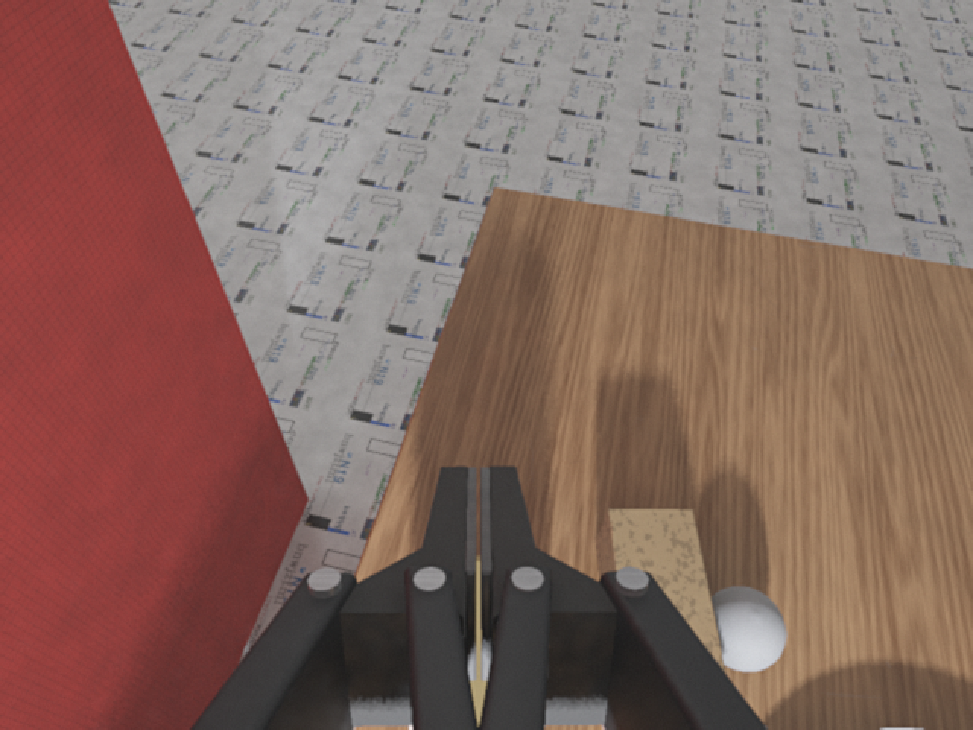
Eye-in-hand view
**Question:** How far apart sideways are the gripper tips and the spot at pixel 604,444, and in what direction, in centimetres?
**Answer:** 8.3cm to the right

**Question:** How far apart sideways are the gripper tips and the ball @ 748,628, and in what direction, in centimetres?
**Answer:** 13.6cm to the right

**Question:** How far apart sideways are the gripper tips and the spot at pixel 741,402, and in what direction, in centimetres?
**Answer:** 18.4cm to the right

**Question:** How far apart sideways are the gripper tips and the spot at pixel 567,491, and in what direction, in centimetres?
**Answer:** 5.6cm to the right

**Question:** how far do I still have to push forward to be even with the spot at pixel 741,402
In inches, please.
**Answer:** 12.3in

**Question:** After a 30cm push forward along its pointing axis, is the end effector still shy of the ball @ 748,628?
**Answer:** nope

